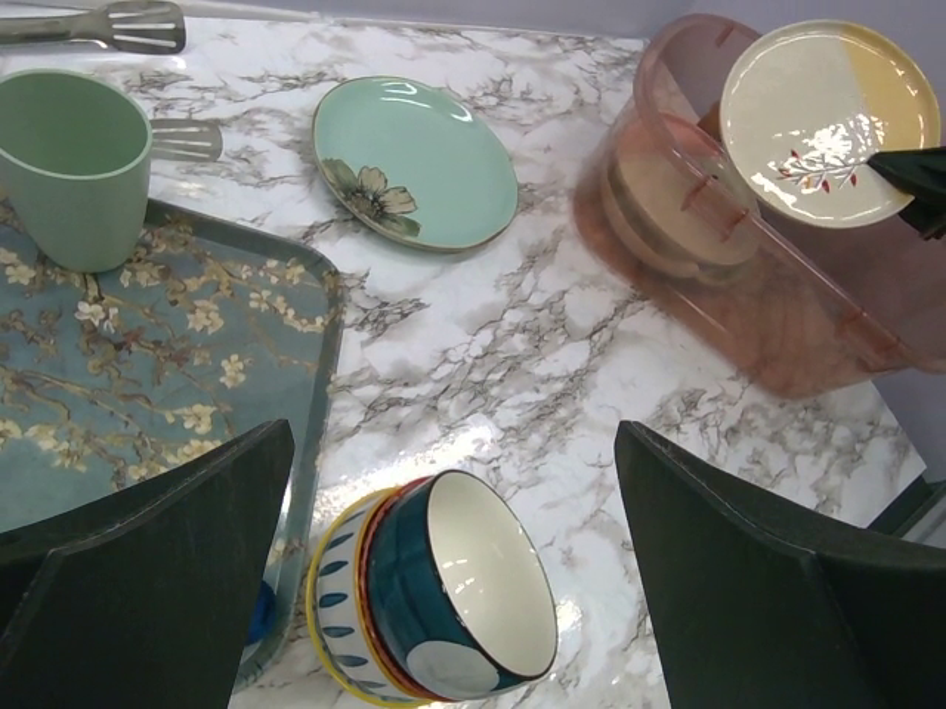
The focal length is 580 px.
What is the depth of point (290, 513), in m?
0.37
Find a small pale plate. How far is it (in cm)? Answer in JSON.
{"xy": [419, 169], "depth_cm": 54.7}
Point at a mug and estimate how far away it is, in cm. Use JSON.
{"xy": [74, 136], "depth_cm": 34.4}
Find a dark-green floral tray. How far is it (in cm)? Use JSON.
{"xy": [139, 365], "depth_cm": 37.1}
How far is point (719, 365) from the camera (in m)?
0.62
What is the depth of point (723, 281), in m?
0.60
